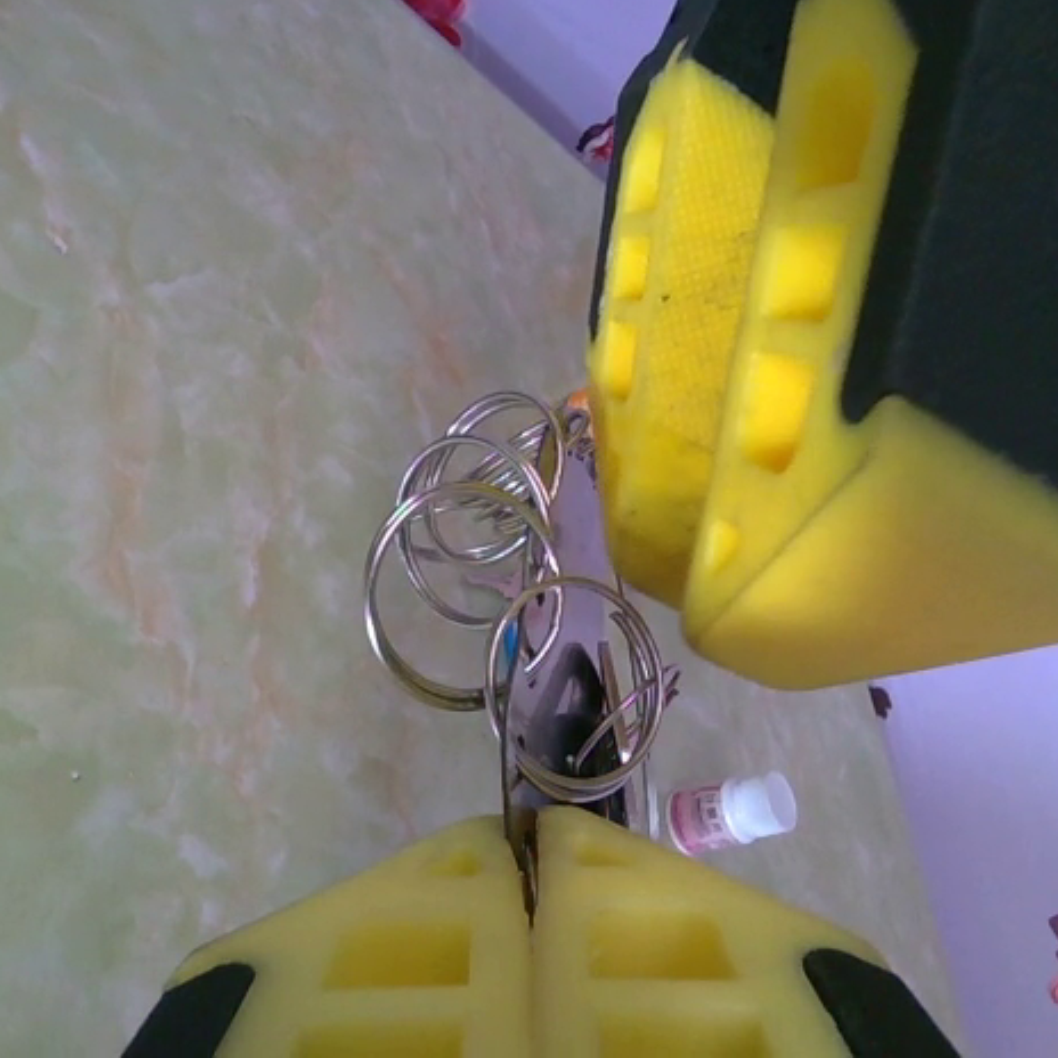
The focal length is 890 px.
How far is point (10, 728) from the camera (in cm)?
21.2
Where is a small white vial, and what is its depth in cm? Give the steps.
Position in the image: (744, 808)
Opposite edges: (724, 783), (738, 845)
Size in pixels = √((738 - 724)² + (845 - 783)²) = 64 px
Actual size ≈ 2.6 cm
Depth = focal length × actual size / size in pixels = 890 × 2.6 / 64 = 36.2 cm
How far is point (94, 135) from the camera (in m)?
0.31
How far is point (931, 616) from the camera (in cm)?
7.5
